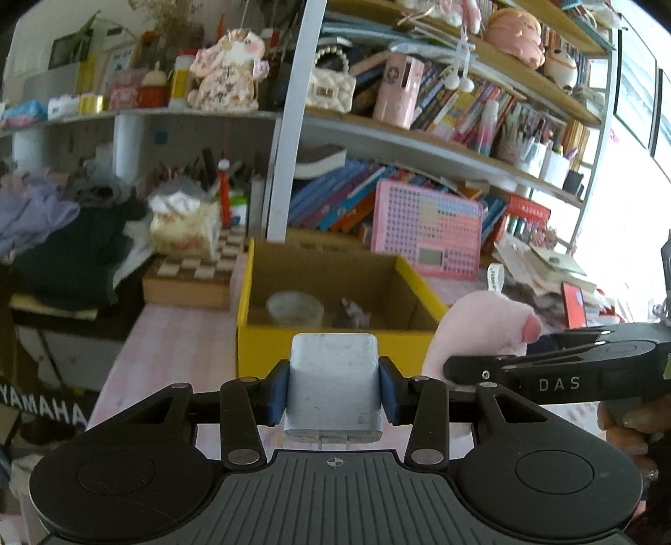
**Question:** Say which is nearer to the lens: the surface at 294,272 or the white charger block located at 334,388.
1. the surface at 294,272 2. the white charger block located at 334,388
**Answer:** 2

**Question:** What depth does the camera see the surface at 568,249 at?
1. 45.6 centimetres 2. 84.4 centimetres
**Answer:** 2

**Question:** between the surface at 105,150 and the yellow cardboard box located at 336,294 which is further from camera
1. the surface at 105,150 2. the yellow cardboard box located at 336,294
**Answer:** 1

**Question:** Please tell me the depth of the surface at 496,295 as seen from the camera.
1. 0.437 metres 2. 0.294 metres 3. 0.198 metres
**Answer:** 3

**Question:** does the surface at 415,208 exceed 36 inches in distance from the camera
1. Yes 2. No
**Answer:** 2

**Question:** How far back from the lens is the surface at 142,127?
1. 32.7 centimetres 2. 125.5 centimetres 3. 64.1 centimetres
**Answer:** 3

